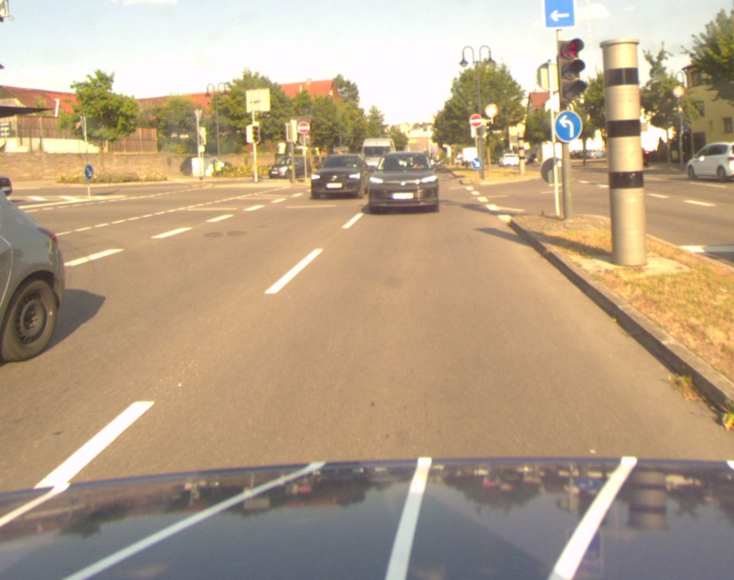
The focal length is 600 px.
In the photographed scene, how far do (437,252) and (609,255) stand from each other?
2864mm

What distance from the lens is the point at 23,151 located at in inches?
1774

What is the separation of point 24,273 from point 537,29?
29.6 feet

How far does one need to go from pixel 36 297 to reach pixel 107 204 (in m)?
18.7

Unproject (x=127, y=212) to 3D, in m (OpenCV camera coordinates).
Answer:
(-7.11, -2.46, 19.05)

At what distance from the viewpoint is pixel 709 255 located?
341 inches

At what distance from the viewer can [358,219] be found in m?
15.6

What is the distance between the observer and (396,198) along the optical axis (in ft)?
48.8

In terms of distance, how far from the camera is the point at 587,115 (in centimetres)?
5610

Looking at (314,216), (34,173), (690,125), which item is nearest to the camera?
(314,216)

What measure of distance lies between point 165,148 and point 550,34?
58510 millimetres

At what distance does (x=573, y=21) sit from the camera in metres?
10.2

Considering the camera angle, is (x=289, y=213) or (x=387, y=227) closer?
(x=387, y=227)

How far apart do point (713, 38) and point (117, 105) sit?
32930 mm

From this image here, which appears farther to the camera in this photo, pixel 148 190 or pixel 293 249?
pixel 148 190

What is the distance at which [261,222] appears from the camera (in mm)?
15690

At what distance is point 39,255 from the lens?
528cm

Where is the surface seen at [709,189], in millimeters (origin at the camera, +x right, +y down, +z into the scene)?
(12424, -3503, 20377)

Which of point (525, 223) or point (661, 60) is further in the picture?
point (661, 60)

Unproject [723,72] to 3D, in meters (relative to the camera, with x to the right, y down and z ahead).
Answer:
(17.27, -10.20, 26.03)

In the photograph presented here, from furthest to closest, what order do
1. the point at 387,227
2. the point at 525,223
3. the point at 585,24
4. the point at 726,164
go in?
1. the point at 726,164
2. the point at 387,227
3. the point at 525,223
4. the point at 585,24

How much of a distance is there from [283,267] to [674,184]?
1963cm

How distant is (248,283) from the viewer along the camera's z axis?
834 cm
